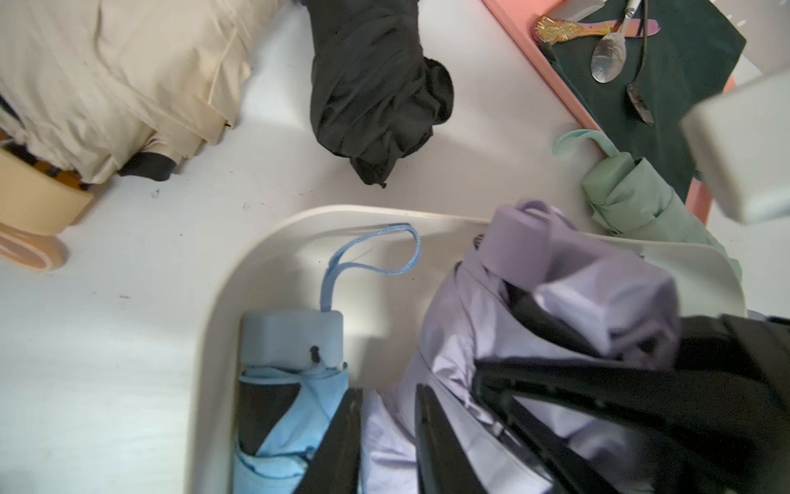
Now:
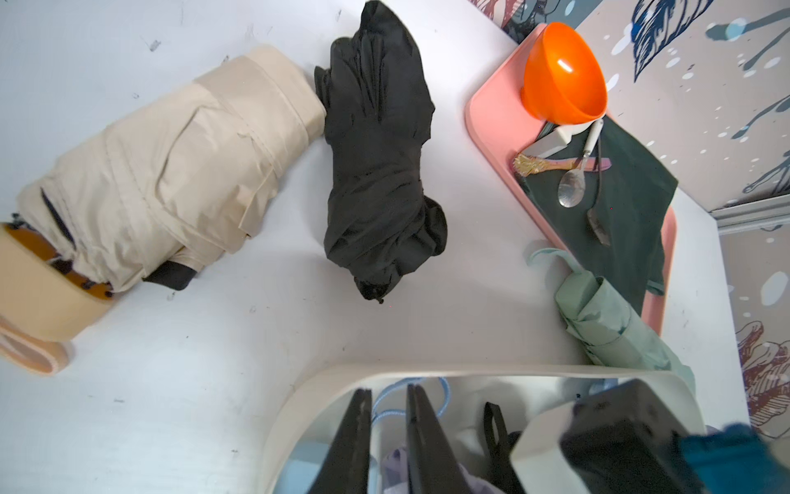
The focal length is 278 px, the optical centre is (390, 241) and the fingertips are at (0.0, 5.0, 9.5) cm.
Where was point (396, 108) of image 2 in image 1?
out of view
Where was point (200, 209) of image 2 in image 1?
[155, 77]
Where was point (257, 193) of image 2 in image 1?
[223, 61]
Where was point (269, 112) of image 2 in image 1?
out of view
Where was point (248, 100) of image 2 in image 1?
out of view
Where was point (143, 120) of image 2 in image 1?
out of view
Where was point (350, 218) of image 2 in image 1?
[332, 79]
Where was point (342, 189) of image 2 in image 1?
[322, 50]
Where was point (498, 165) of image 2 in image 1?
[518, 34]
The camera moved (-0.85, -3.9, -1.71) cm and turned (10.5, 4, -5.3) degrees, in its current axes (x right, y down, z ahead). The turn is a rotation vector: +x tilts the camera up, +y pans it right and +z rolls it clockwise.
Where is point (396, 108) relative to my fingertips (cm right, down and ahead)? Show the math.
In image 1: out of view, so can't triangulate
Depth: about 18.5 cm
Right of the camera: about 0.5 cm
Down from the camera: about -8.3 cm
From the fingertips = (right, down, depth) - fingertips = (0.5, -8.3, 18.5) - (0.0, 5.0, 9.5) = (0.5, -13.3, 9.0) cm
Is that point where the fingertips would close? no
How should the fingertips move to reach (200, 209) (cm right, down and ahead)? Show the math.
In image 1: (155, 77)
Lens distortion: small
Corrected for the turn = (155, 77) rotated by (-10.5, -4, 5.3) degrees = (158, 112)
Shift in y = 112 - 209 = -97 px
Pixels from centre = 112 - 241 = -129 px
Depth = (focal length * move down - pixels from centre * move ahead) / shift = (278 * (-3.9) - (-129) * (-1.71)) / (-97) = (-1084.2 - 220.59) / (-97) = -1304.79 / (-97) = 13.5 cm
Right of the camera = (x - centre x) * depth / focal length = (200 - 390) * 13.5 / 278 = -9.2 cm
Down from the camera = (y - centre y) * depth / focal length = (209 - 241) * 13.5 / 278 = -1.6 cm
From the fingertips = (right, down, depth) - fingertips = (-9.2, -1.6, 13.5) - (0.0, 5.0, 9.5) = (-9.2, -6.6, 4.0) cm
Is that point where the fingertips would close? no
